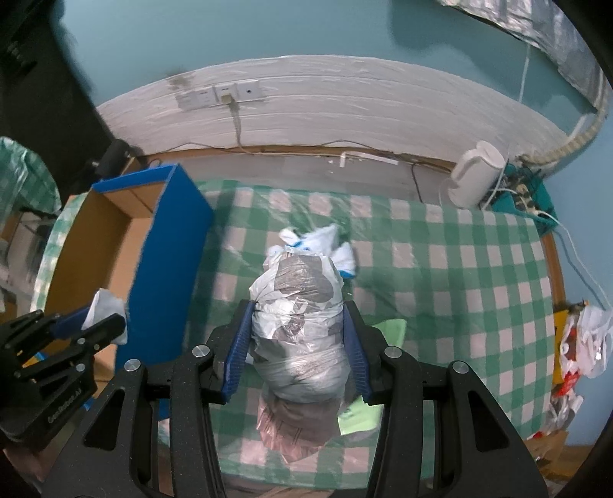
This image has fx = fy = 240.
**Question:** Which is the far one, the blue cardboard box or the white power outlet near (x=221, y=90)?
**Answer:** white power outlet

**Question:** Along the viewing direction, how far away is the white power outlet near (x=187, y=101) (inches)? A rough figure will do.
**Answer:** 28

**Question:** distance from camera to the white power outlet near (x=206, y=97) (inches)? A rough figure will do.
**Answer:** 27

